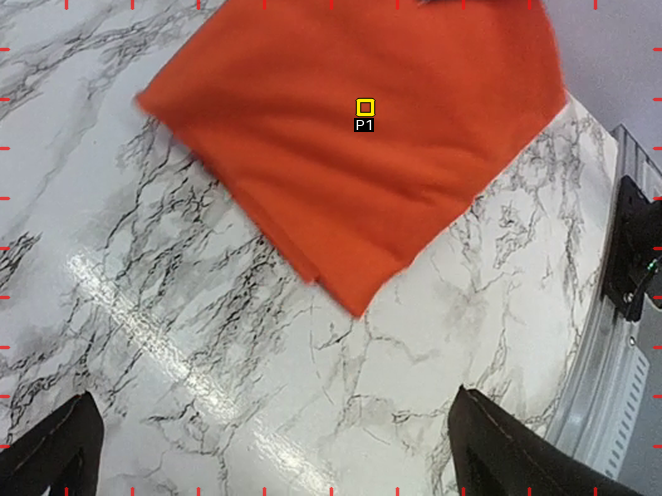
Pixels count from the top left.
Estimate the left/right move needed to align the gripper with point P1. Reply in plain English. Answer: 5.2cm to the right, approximately.
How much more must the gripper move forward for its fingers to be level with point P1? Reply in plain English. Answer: 17.3cm forward.
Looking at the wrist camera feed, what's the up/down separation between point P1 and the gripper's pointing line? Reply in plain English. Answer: Approximately 3.9cm up.
